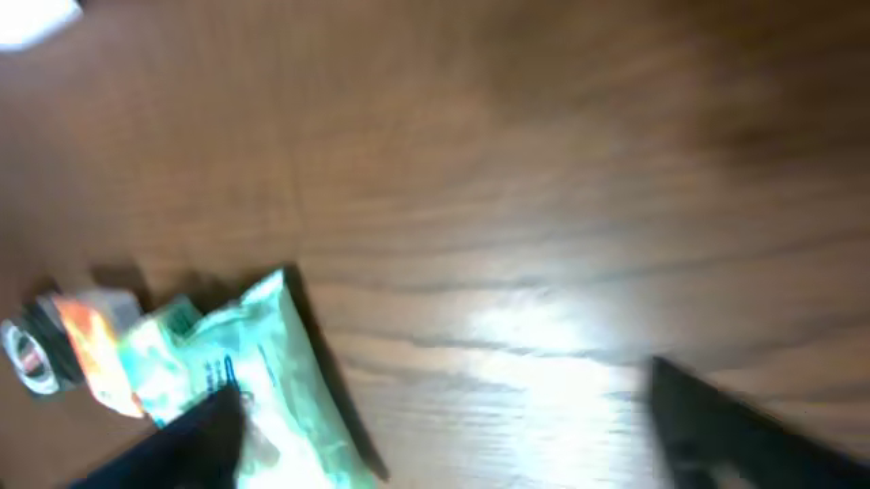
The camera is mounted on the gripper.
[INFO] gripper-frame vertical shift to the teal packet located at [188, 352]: 6 centimetres down
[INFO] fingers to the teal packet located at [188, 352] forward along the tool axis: 10 centimetres
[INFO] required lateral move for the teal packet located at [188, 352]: Left
